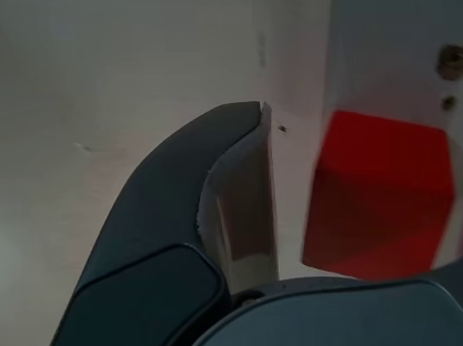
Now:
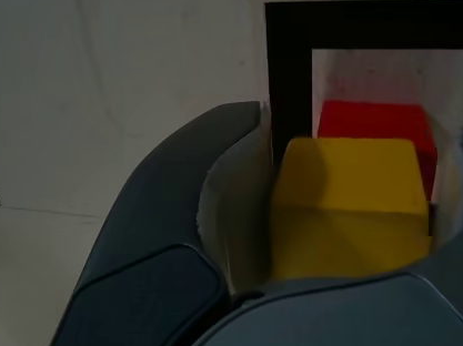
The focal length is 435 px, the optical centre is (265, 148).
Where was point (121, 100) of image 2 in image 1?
out of view
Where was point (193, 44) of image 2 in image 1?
out of view
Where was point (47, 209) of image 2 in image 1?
out of view
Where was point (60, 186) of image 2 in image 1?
out of view
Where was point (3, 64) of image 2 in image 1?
out of view
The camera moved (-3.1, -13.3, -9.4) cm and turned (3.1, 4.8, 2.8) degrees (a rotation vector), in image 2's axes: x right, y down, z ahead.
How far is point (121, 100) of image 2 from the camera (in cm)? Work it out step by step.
Same point in image 1: out of view, so can't triangulate
Depth by eye ≈ 20.0 cm
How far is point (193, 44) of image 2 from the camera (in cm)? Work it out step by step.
Same point in image 1: out of view, so can't triangulate
Depth by eye ≈ 18.1 cm
